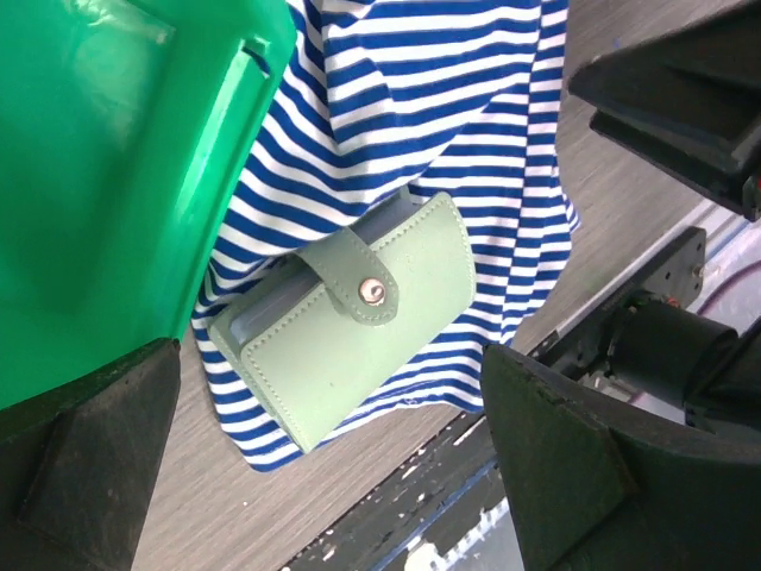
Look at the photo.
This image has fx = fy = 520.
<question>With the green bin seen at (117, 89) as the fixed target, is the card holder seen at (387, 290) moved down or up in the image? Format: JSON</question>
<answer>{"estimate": "up"}</answer>
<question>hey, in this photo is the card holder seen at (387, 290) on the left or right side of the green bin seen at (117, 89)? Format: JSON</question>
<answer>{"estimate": "right"}</answer>
